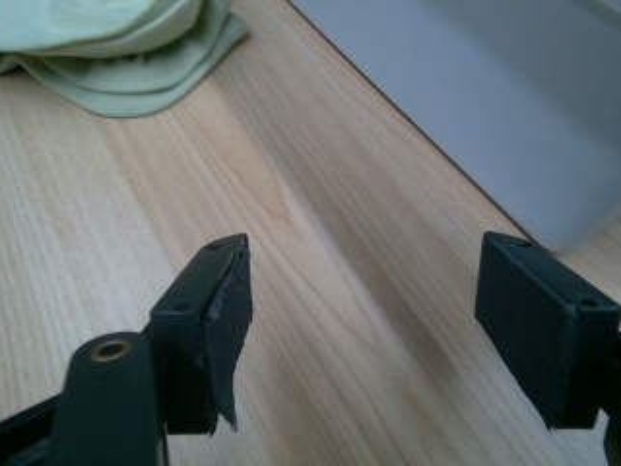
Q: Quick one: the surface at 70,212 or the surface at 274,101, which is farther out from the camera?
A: the surface at 274,101
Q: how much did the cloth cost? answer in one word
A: unknown
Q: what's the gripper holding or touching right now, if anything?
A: nothing, it's open and empty
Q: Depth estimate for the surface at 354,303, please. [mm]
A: 124 mm
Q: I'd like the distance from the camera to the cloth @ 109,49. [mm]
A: 162 mm
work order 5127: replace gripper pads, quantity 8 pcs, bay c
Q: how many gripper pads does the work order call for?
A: 8 pcs
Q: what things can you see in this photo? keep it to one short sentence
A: a green cloth, a flat grey object and two black gripper fingers over a light wood-grain surface.
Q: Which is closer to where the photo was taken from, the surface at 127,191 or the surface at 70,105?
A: the surface at 127,191
